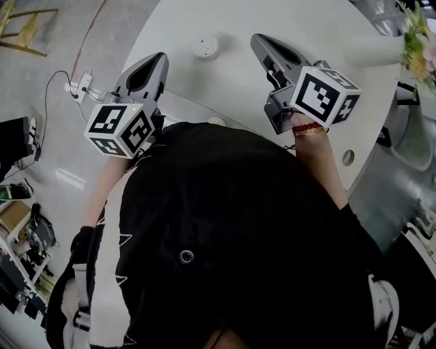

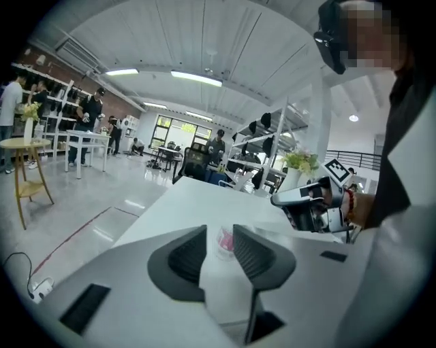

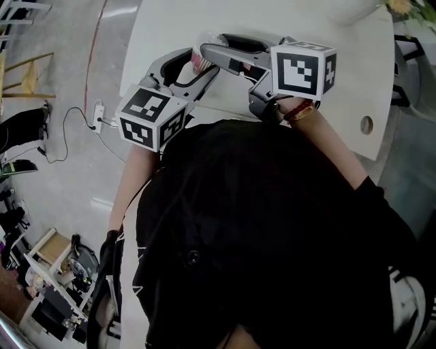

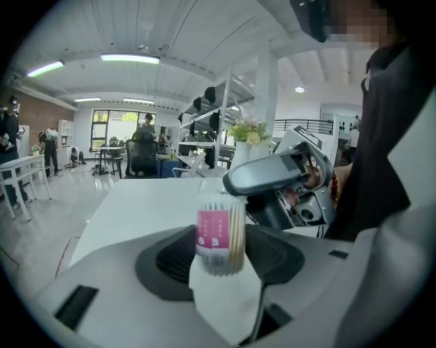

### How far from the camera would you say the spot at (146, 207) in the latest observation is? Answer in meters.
0.26 m

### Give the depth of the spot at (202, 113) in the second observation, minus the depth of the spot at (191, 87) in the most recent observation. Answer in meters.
1.40 m

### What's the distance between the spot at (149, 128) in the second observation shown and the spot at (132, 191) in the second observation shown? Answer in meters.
4.05 m

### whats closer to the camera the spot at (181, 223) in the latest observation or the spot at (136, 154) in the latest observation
the spot at (181, 223) in the latest observation

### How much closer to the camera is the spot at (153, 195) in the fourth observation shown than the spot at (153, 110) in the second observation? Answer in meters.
3.63 m

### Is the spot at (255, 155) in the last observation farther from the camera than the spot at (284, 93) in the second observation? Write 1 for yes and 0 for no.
0

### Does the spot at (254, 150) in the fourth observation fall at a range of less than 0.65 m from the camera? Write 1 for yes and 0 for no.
0

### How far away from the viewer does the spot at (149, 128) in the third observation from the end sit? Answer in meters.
4.07 m

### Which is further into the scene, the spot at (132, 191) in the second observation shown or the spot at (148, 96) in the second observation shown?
the spot at (148, 96) in the second observation shown

